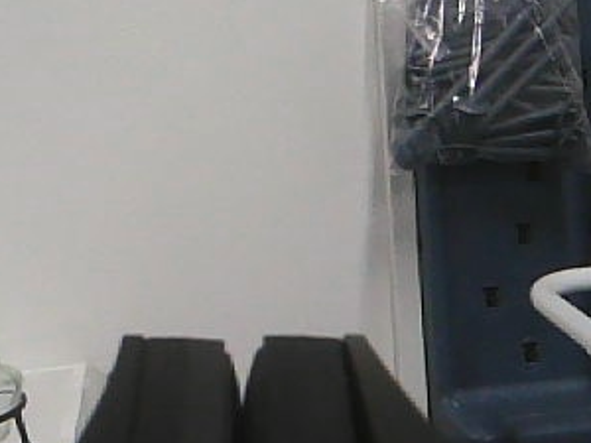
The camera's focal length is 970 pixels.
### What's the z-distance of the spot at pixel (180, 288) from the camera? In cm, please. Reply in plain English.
The spot at pixel (180, 288) sits 89.8 centimetres from the camera.

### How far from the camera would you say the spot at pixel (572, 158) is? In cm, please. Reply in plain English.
The image puts the spot at pixel (572, 158) at a depth of 84.7 centimetres.

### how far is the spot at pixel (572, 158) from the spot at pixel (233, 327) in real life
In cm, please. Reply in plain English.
The Euclidean distance from the spot at pixel (233, 327) to the spot at pixel (572, 158) measures 33.7 centimetres.

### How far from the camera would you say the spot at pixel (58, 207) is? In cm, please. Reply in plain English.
Measured from the camera, the spot at pixel (58, 207) is 86.6 centimetres away.

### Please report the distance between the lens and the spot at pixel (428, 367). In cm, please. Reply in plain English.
The estimated depth of the spot at pixel (428, 367) from the camera is 92.6 centimetres.

